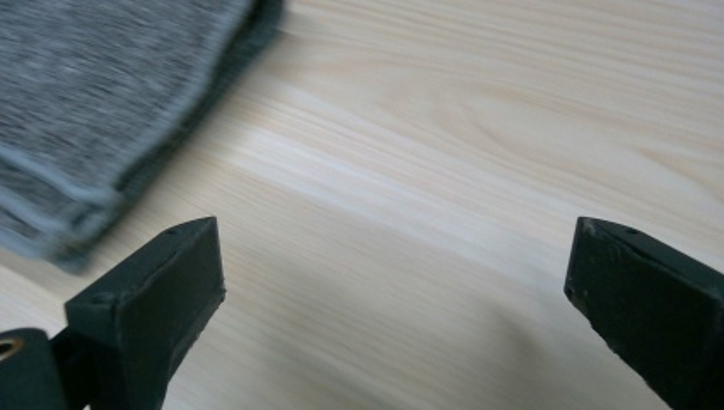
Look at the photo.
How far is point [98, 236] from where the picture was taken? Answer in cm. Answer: 13.0
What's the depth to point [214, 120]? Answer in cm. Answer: 15.6
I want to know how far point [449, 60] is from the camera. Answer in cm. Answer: 17.0
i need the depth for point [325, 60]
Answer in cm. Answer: 17.2
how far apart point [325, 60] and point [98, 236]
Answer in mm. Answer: 117
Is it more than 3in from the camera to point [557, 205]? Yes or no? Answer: yes
